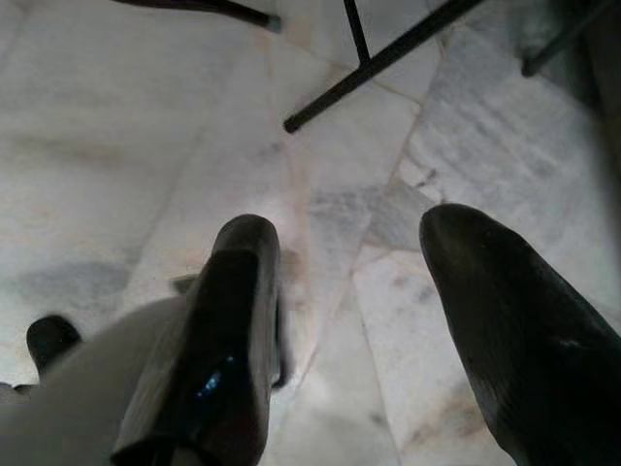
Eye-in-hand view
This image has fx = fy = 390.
### Does the gap between the lens and the marble floor at pixel 116,155 exceed 40 inches? Format: JSON
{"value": false}

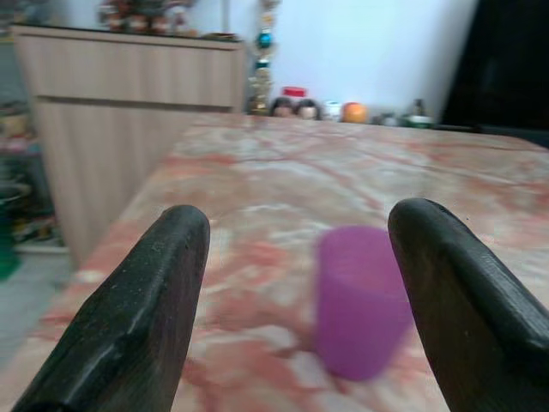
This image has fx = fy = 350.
### Does the gap between the lens and the surface at 197,231 exceed 2 inches? Format: JSON
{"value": true}

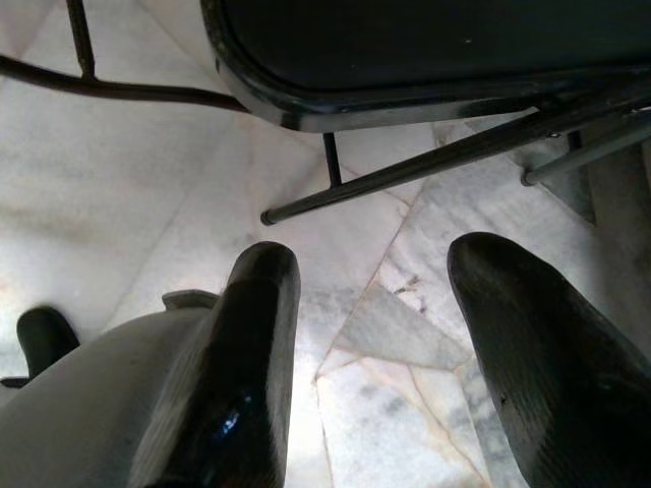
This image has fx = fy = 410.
### Does the gap between the lens and the pale tiled floor at pixel 131,204 exceed 19 inches? Format: JSON
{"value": true}

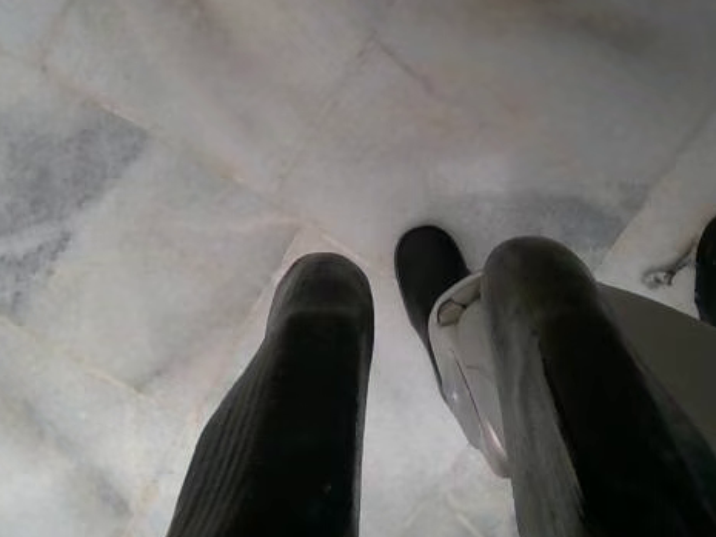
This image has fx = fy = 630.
### Does the gap between the lens and the surface at 342,53 exceed 10 inches? Format: JSON
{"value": true}

